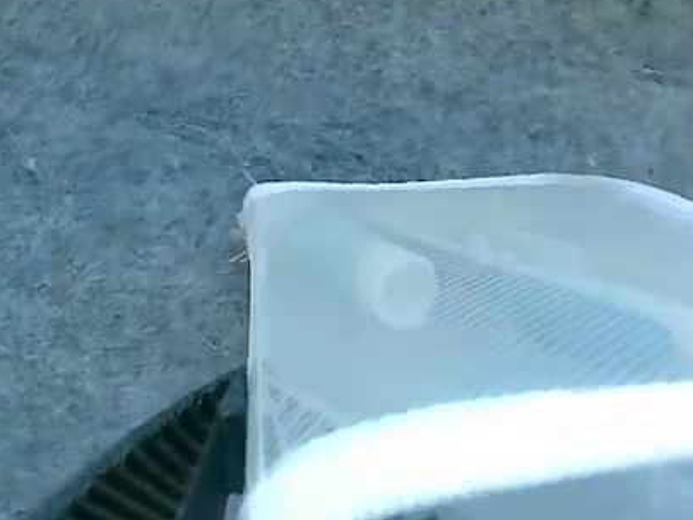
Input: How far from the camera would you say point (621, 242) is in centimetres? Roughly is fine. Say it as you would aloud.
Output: twenty-seven centimetres
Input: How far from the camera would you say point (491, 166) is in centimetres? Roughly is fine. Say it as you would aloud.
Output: thirty centimetres
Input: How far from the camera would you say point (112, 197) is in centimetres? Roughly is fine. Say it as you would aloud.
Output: thirty centimetres
